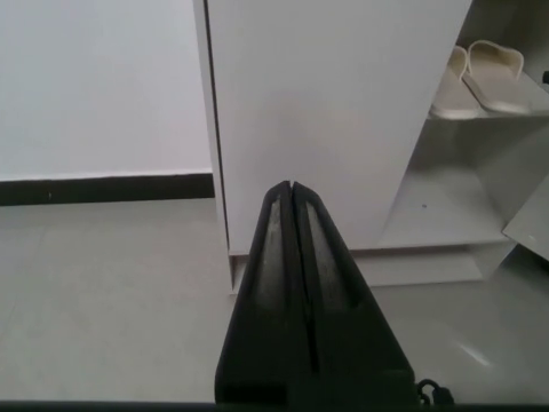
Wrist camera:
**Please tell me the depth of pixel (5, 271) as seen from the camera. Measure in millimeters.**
approximately 605 millimeters

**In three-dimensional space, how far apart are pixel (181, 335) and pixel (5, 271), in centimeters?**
approximately 32.8 centimeters

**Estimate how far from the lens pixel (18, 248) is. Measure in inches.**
approximately 24.9 inches

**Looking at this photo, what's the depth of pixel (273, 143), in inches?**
approximately 15.0 inches

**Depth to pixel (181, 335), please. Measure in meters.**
approximately 0.557 meters

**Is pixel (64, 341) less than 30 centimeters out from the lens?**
no

